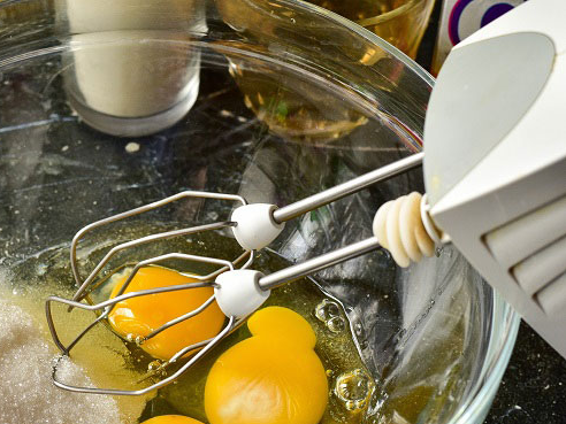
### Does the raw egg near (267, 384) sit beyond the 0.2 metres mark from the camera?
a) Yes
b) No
a) Yes

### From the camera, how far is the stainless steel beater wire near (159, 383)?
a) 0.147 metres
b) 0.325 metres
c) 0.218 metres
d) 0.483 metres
d) 0.483 metres

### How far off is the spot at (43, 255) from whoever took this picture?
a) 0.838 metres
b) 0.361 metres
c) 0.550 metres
c) 0.550 metres

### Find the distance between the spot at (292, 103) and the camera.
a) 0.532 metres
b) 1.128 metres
a) 0.532 metres

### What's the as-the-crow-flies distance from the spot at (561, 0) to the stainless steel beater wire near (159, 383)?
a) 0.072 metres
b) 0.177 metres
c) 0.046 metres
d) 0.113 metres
b) 0.177 metres

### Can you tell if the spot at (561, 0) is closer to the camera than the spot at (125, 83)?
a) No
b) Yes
b) Yes

